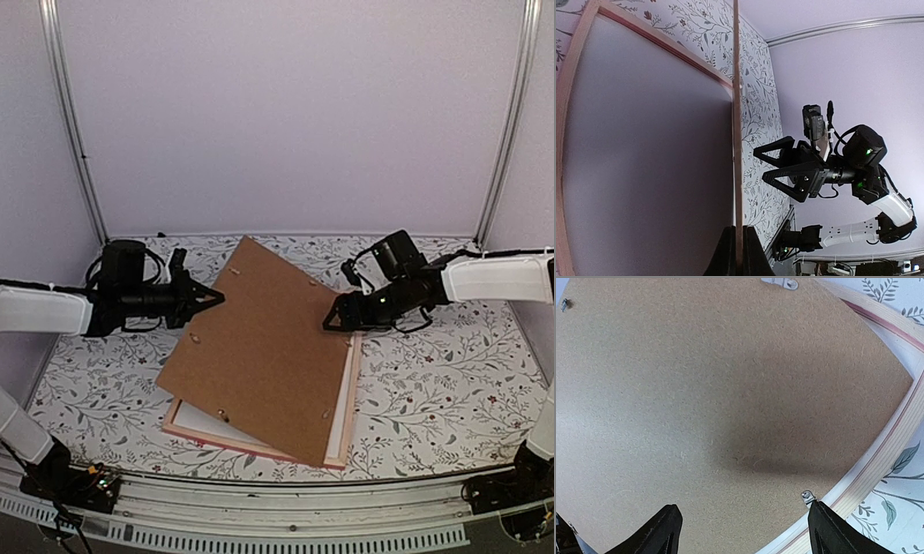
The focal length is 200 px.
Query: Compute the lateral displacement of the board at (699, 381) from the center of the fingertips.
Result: Left 3.0cm
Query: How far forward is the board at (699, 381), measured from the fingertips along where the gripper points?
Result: 7.2cm
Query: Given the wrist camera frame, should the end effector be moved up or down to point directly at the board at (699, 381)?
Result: Up
